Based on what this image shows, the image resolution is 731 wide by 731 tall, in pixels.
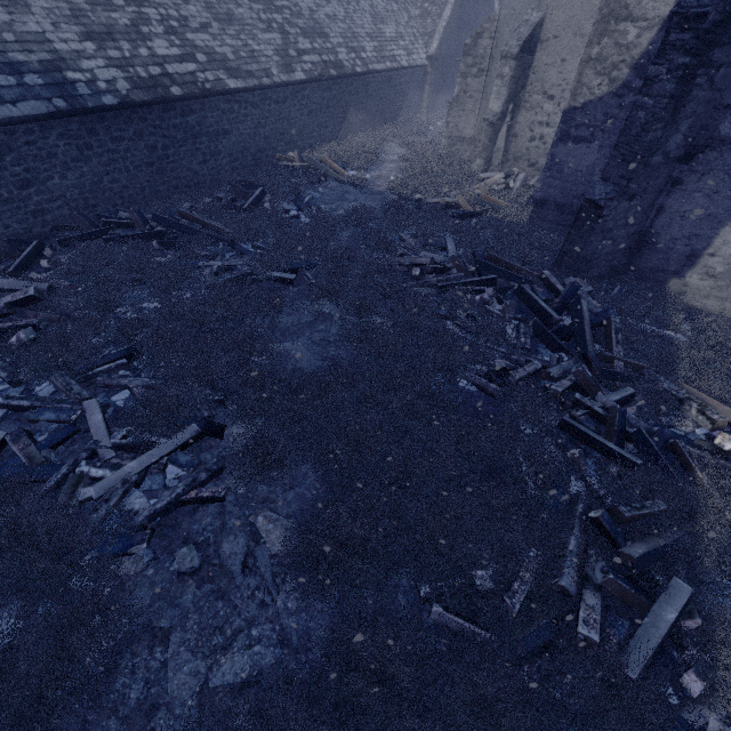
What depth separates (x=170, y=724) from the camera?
10.8ft

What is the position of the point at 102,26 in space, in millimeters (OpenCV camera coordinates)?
(-6967, -8962, 9672)

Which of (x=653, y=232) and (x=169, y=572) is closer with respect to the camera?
(x=169, y=572)

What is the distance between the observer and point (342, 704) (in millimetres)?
3270

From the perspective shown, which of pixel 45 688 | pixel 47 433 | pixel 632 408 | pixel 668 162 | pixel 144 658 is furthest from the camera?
pixel 668 162

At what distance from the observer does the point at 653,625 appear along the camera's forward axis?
3.69 m

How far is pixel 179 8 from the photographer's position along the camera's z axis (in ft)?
37.8

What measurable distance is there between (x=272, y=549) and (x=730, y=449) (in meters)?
6.78

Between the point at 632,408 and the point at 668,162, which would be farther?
the point at 668,162

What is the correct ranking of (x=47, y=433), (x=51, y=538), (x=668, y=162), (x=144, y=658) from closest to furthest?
(x=144, y=658), (x=51, y=538), (x=47, y=433), (x=668, y=162)

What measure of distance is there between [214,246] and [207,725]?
9501mm

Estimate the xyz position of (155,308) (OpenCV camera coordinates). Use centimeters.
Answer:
(-442, -119, 771)

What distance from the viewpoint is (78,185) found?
9469 millimetres

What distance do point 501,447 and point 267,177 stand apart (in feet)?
42.2

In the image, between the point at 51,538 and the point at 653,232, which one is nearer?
the point at 51,538

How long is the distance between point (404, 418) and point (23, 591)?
15.7 ft

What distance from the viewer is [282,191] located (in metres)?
12.5

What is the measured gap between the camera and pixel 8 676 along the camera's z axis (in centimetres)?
325

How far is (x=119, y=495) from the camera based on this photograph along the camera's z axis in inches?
183

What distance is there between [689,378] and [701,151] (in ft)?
15.0

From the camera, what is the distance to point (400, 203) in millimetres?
11695

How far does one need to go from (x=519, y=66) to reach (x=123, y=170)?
13.0m

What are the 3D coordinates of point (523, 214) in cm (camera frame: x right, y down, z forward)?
(494, -473, 1142)
